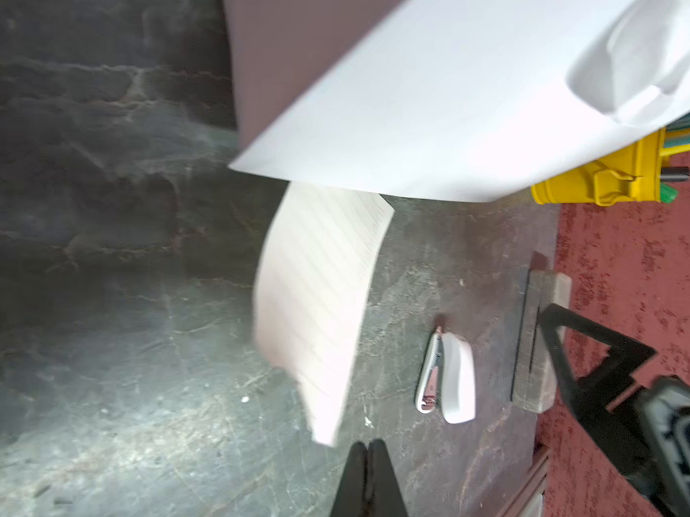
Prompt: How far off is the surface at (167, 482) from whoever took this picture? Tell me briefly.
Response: It's 13.9 cm away.

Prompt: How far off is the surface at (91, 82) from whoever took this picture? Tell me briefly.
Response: It's 11.5 cm away.

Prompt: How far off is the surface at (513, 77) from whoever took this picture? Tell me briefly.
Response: It's 9.2 cm away.

